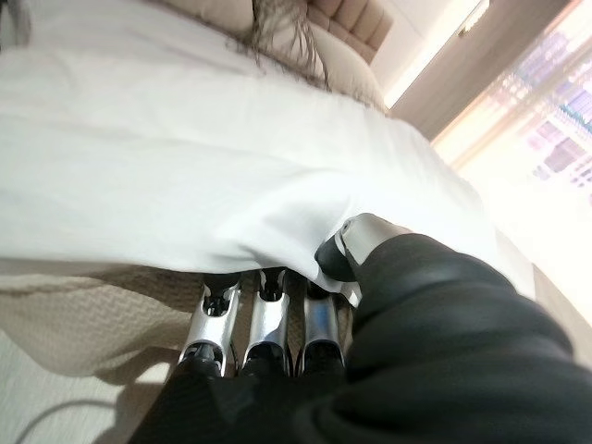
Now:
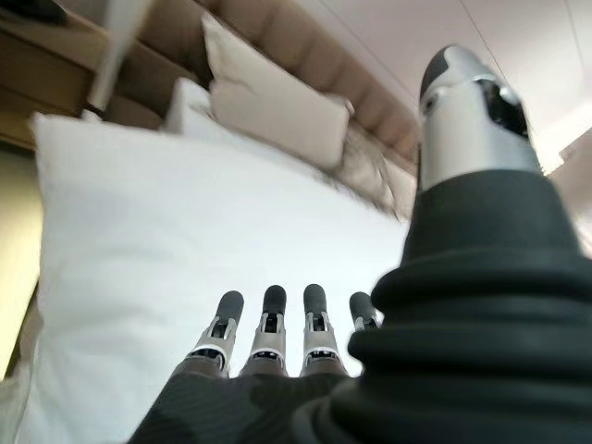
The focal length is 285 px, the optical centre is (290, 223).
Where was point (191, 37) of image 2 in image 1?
out of view
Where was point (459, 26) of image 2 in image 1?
out of view
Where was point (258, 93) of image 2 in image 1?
out of view
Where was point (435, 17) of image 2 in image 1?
out of view
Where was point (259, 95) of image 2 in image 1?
out of view
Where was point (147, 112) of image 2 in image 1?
out of view
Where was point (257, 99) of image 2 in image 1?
out of view
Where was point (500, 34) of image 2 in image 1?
out of view
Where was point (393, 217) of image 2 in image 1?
[326, 91]
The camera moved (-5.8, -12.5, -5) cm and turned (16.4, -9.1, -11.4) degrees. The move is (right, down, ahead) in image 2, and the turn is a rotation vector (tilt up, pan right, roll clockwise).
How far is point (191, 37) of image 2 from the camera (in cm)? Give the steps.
Same point in image 1: out of view, so can't triangulate
Depth ≈ 107.8 cm
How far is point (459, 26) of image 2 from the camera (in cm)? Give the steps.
Same point in image 1: out of view, so can't triangulate
Depth ≈ 149.2 cm
